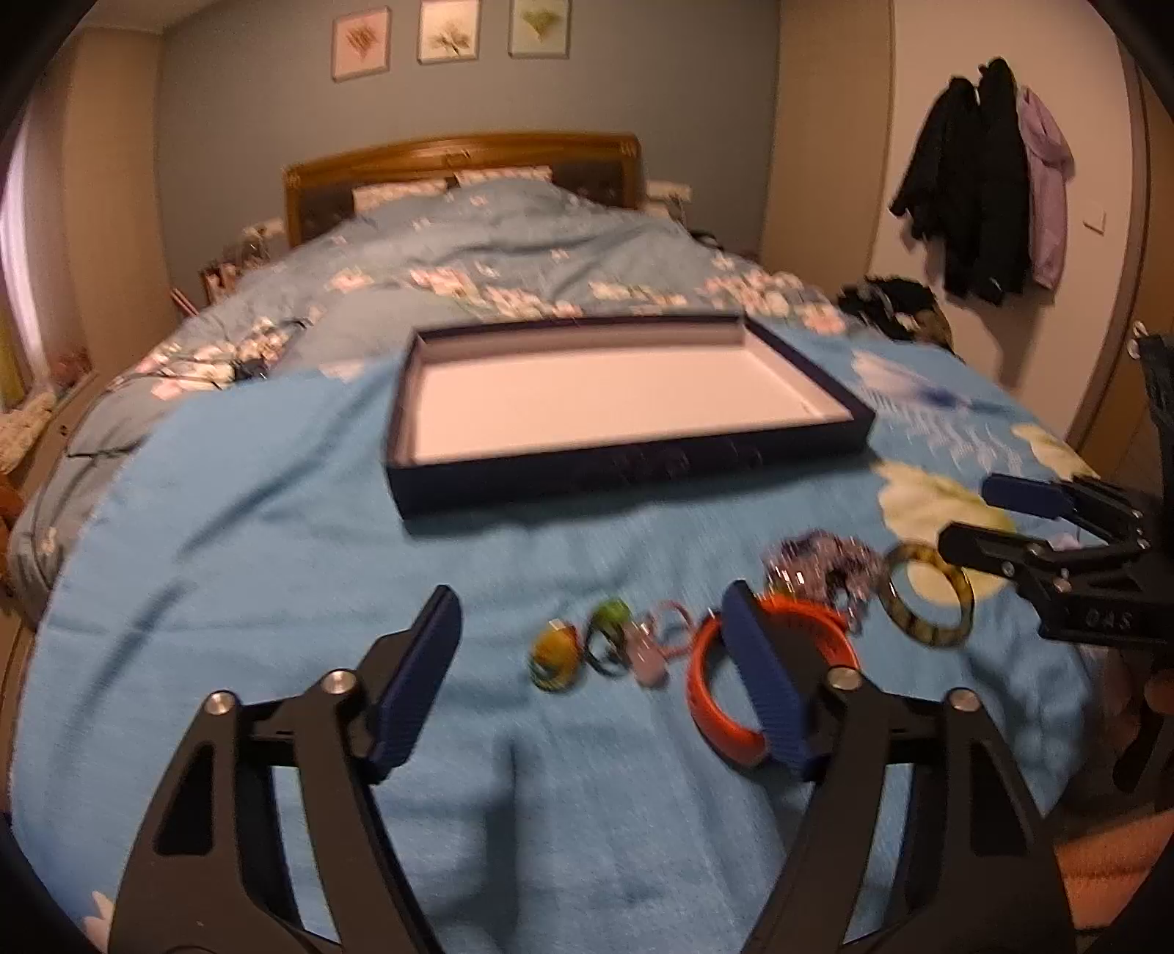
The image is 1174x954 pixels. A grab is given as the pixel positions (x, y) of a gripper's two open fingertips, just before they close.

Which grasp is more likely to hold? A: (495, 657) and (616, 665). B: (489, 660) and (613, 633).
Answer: A

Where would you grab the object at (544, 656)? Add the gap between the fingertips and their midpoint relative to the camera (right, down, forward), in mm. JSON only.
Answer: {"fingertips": [[504, 649], [608, 660]], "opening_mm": 38, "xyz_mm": [-13, 66, 155]}

